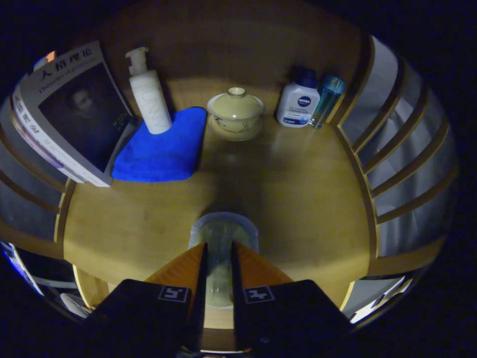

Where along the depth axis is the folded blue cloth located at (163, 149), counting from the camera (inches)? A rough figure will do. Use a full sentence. The camera sees the folded blue cloth located at (163, 149) at a depth of 9 in.
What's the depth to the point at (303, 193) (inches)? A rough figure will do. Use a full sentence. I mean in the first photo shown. In camera coordinates, the point at (303, 193) has a depth of 9 in.
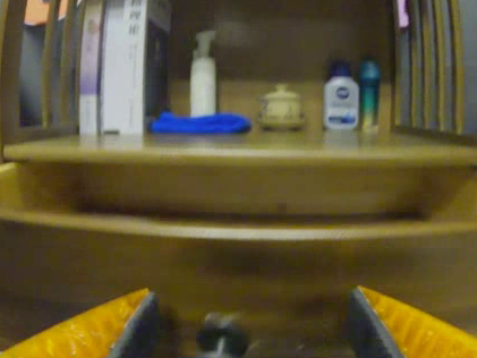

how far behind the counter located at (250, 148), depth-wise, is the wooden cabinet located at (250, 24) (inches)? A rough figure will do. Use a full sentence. Along the optical axis, the wooden cabinet located at (250, 24) is offset behind the counter located at (250, 148) by 11 in.
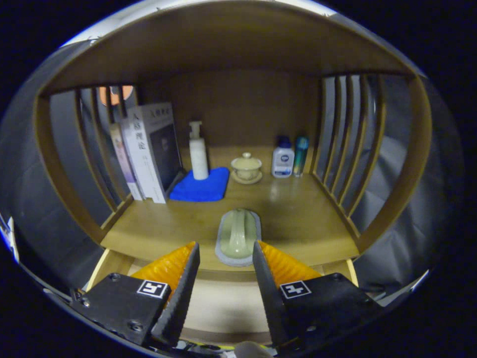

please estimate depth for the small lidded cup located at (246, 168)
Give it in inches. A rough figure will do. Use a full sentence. The z-distance from the camera to the small lidded cup located at (246, 168) is 17 in.
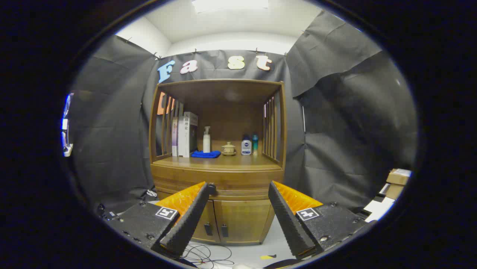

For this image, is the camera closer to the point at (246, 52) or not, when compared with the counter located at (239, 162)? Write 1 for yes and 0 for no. 0
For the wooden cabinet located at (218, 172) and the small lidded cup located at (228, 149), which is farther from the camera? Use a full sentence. Given the wooden cabinet located at (218, 172) and the small lidded cup located at (228, 149), the farther one from the lens is the small lidded cup.
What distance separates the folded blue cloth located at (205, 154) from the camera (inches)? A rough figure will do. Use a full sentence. The distance from the camera to the folded blue cloth located at (205, 154) is 24 in.
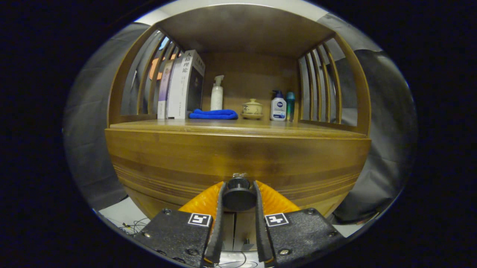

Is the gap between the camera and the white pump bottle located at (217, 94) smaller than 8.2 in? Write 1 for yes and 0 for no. 0
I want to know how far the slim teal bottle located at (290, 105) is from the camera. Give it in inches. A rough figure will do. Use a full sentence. The depth of the slim teal bottle located at (290, 105) is 18 in.
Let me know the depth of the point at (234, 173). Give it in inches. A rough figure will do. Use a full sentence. The camera sees the point at (234, 173) at a depth of 6 in.
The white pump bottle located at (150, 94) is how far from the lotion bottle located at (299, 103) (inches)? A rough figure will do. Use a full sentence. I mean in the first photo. The segment joining the lotion bottle located at (299, 103) and the white pump bottle located at (150, 94) has a length of 9 in.
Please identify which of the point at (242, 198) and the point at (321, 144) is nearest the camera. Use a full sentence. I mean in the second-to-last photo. Comparing the point at (242, 198) and the point at (321, 144), the smaller distance from the camera belongs to the point at (242, 198).
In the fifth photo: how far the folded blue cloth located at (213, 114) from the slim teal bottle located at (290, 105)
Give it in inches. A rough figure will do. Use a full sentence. The distance from the folded blue cloth located at (213, 114) to the slim teal bottle located at (290, 105) is 13 in.
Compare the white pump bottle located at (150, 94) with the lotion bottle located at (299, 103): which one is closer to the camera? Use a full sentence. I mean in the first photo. Looking at the white pump bottle located at (150, 94) and the lotion bottle located at (299, 103), the camera sits closer to the white pump bottle.
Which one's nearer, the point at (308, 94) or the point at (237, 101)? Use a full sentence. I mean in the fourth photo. Out of the point at (308, 94) and the point at (237, 101), closest to the camera is the point at (237, 101).
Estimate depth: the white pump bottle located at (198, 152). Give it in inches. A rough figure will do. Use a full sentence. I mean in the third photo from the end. From the lens, the white pump bottle located at (198, 152) is about 17 in away.
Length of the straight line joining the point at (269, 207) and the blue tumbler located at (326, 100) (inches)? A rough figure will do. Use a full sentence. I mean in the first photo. The segment joining the point at (269, 207) and the blue tumbler located at (326, 100) has a length of 9 in.
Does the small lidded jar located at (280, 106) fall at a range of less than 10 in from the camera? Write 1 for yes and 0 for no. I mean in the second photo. 0
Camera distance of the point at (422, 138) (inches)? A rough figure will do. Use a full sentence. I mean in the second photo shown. The depth at the point at (422, 138) is 19 in.
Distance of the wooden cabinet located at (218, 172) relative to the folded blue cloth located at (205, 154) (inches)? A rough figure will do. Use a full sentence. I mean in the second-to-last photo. The direct distance between the folded blue cloth located at (205, 154) and the wooden cabinet located at (218, 172) works out to 9 in.
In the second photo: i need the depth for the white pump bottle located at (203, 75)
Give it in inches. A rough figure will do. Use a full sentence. The camera is separated from the white pump bottle located at (203, 75) by 24 in.
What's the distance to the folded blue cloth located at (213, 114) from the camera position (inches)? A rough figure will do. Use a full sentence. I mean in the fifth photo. The folded blue cloth located at (213, 114) appears at a camera distance of 13 in.
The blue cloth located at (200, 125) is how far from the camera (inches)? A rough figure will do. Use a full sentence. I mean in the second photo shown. The picture puts the blue cloth located at (200, 125) at a depth of 21 in.
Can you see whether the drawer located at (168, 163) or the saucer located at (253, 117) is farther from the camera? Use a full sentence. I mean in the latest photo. Of the drawer located at (168, 163) and the saucer located at (253, 117), the one with the larger depth is the saucer.
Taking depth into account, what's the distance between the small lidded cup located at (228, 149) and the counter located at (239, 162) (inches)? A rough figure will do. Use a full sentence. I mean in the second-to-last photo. The straight-line distance between the small lidded cup located at (228, 149) and the counter located at (239, 162) is 7 in.
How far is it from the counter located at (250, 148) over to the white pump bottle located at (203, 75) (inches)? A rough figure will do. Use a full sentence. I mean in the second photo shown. A straight line from the counter located at (250, 148) to the white pump bottle located at (203, 75) would be 12 in long.
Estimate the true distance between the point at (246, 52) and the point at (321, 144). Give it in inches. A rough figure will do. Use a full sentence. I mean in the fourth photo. The Euclidean distance from the point at (246, 52) to the point at (321, 144) measures 58 in.
